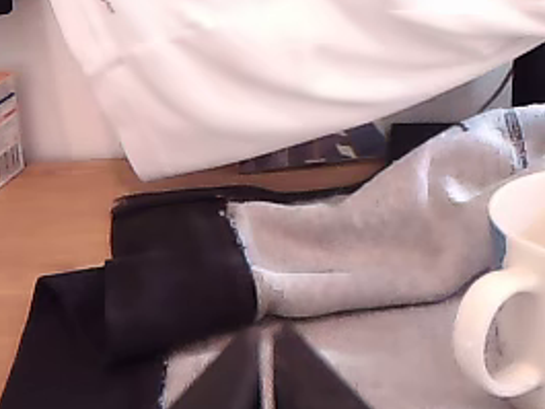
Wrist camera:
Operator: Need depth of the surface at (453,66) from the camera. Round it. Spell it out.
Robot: Twenty-two inches
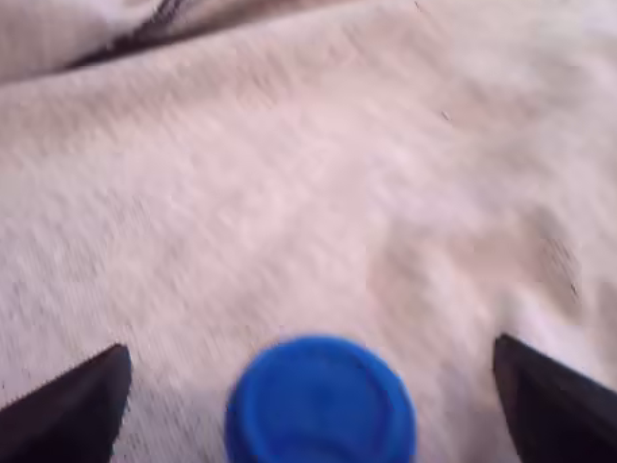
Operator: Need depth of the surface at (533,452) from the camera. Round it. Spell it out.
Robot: Five inches
